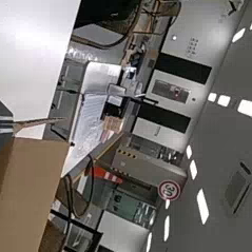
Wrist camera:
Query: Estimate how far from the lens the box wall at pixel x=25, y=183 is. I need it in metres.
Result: 0.26 m from the camera.
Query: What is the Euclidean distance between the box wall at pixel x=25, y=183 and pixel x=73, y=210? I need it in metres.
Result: Close to 1.66 m.
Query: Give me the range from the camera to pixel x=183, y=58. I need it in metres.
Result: Somewhere near 9.58 m.
